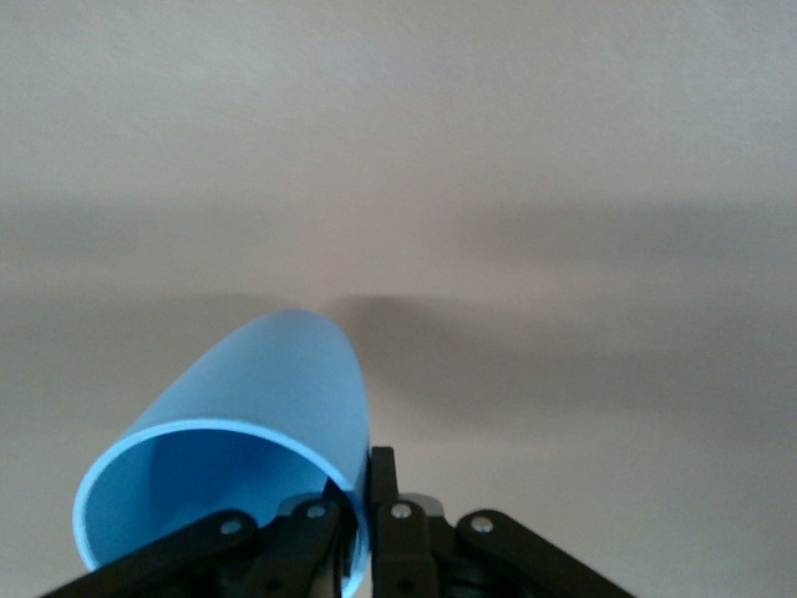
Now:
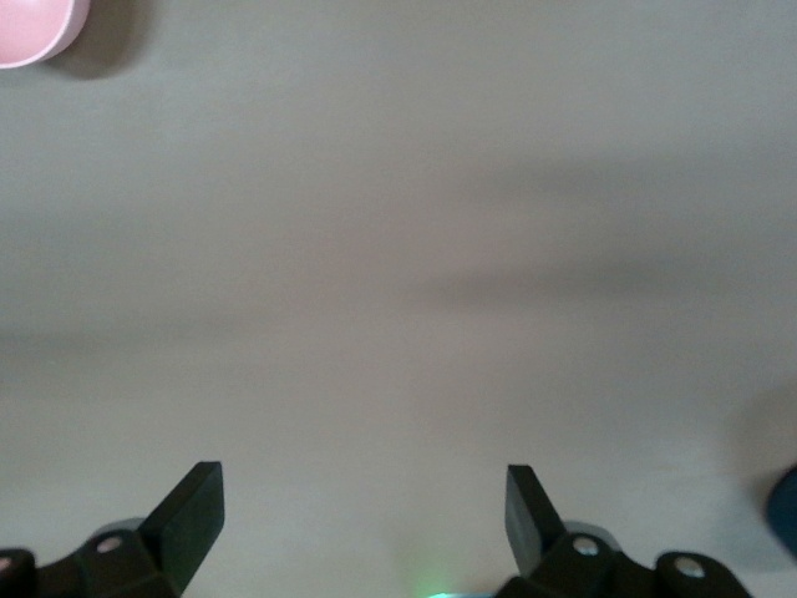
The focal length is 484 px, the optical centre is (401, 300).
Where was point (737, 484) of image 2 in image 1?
out of view
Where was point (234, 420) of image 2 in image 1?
[43, 507]
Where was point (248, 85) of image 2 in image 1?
out of view
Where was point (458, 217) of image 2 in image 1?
[382, 237]
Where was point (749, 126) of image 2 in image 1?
out of view
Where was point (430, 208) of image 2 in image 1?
[335, 218]
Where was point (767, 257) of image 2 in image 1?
out of view
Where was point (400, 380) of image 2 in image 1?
hidden
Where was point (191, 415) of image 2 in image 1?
out of view
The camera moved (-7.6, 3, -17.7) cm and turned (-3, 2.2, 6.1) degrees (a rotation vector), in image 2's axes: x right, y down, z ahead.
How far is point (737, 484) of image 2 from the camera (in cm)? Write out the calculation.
Match in image 1: out of view, so can't triangulate
Depth by eye: about 56.2 cm
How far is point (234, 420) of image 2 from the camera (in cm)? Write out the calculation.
Match in image 1: (43, 507)
Lens distortion: small
With the camera's turn undone = (43, 507) rotated by (3, -2.2, -6.1) degrees = (45, 521)
Shift in x = 45 - 234 = -189 px
Pixels from centre = 45 - 401 = -356 px
Depth = (focal length * move right - pixels from centre * move ahead) / shift = (484 * (-7.6) - (-356) * (-17.7)) / (-189) = (-3678.4 - 6301.2) / (-189) = -9979.6 / (-189) = 52.8 cm
